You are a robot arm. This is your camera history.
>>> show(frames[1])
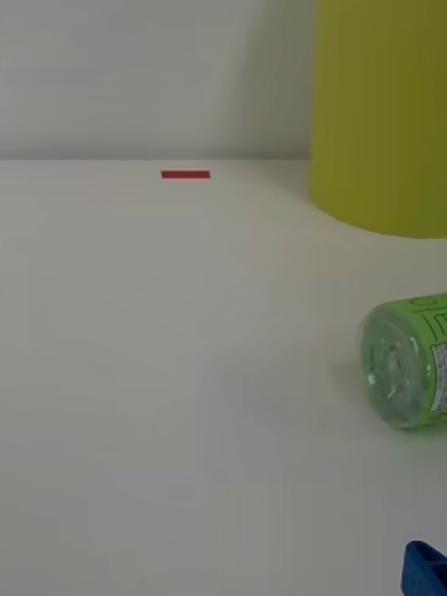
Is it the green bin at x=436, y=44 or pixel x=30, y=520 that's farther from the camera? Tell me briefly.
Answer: The green bin at x=436, y=44, I'd say.
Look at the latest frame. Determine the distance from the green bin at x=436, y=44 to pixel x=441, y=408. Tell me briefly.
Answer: Around 258 millimetres, point to point.
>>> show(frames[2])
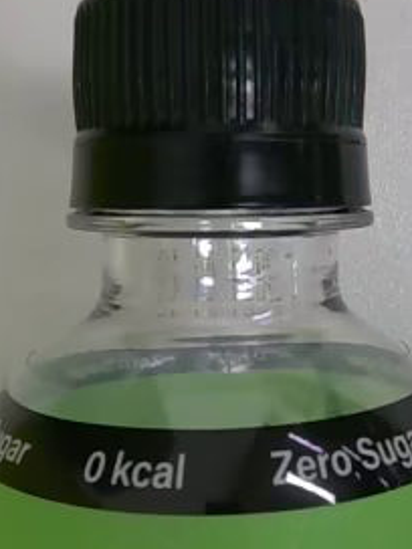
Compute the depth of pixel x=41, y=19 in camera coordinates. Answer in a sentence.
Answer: I'd estimate 151 millimetres.
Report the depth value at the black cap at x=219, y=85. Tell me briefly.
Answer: Depth: 88 millimetres.
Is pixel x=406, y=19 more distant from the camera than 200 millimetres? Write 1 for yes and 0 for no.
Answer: 0
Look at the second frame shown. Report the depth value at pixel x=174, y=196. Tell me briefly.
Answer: Roughly 89 millimetres from the viewpoint.
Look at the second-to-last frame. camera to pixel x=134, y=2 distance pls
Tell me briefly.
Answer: 601 millimetres.
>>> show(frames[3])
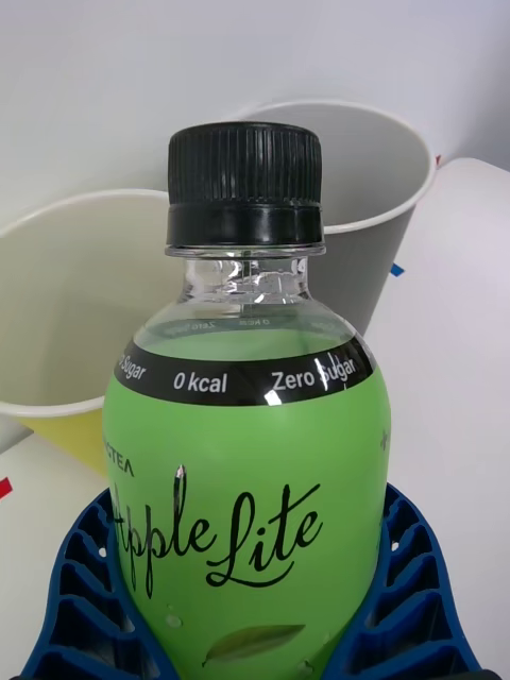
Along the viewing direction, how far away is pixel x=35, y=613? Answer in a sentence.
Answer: That's 365 millimetres.
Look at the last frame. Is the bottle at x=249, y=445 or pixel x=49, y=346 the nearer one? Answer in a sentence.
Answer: It looks like the bottle at x=249, y=445 is nearer.
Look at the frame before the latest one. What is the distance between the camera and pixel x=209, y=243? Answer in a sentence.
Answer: I'd estimate 89 millimetres.
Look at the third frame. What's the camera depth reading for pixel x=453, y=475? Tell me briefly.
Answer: Roughly 420 millimetres.
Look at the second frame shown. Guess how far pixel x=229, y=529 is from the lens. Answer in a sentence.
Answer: Pixel x=229, y=529 sits about 75 millimetres away.
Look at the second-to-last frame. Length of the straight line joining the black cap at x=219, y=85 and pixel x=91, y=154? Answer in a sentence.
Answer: My estimate is 17 millimetres.
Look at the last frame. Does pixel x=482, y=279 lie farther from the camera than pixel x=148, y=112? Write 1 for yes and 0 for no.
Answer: 1
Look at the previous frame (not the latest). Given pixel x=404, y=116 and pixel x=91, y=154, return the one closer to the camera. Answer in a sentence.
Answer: The nearer one is pixel x=91, y=154.
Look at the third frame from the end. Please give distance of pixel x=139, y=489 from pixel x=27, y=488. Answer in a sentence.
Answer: I'd say 51 millimetres.
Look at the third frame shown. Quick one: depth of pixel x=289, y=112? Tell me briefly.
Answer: 406 millimetres from the camera.
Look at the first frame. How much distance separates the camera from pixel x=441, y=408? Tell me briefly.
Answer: Approximately 317 millimetres.
